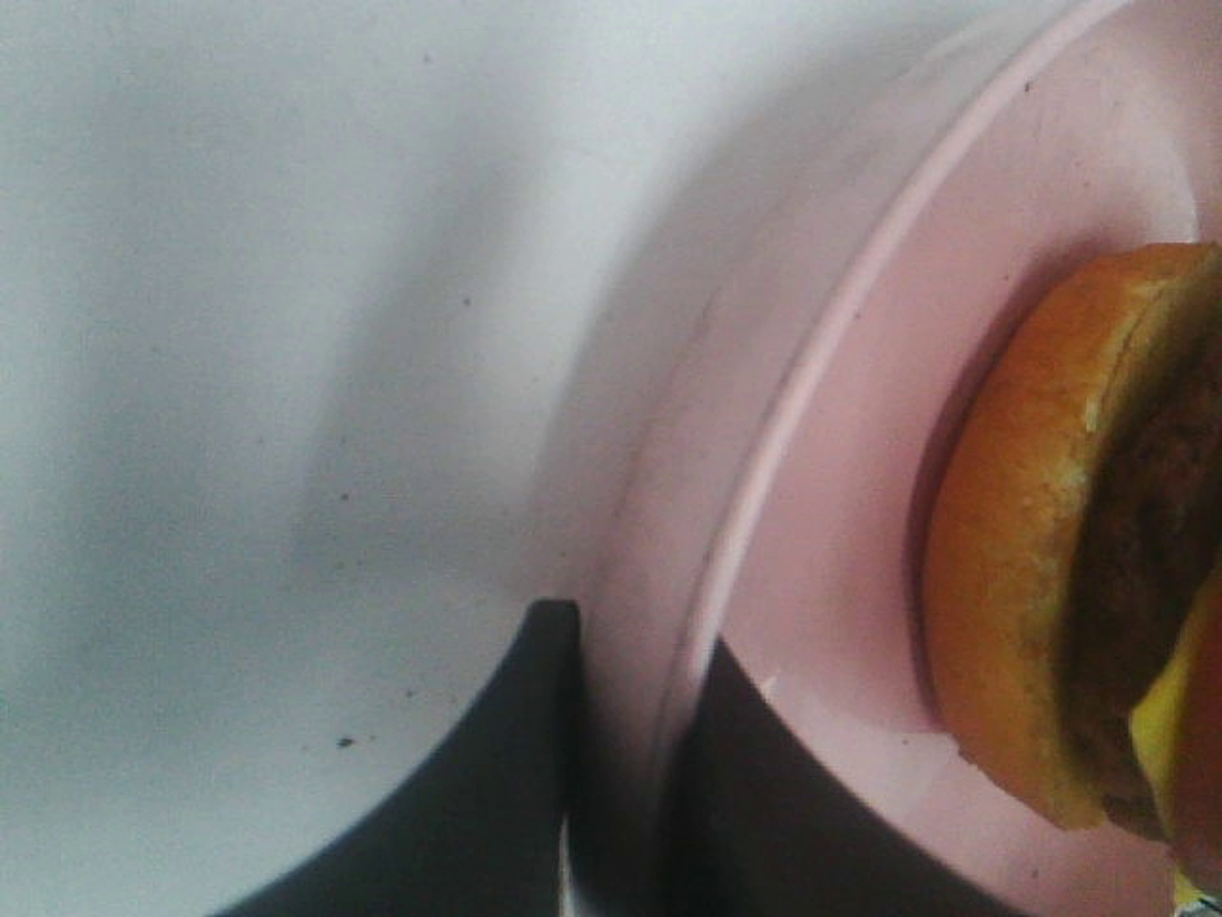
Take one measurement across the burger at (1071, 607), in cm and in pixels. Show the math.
Physical size ≈ 8.1 cm
Edges: (1071, 276), (1071, 828)
Size in pixels = 828 − 276 = 552 px
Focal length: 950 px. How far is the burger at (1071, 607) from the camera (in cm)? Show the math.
Depth = focal length × physical size ÷ size in pixels = 950 × 8.1 ÷ 552 = 13.9 cm
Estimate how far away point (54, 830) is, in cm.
10.6
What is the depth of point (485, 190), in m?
0.12
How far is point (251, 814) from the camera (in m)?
0.12
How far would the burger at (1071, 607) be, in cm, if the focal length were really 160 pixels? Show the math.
Depth = focal length × physical size ÷ size in pixels = 160 × 8.1 ÷ 552 = 2.3 cm
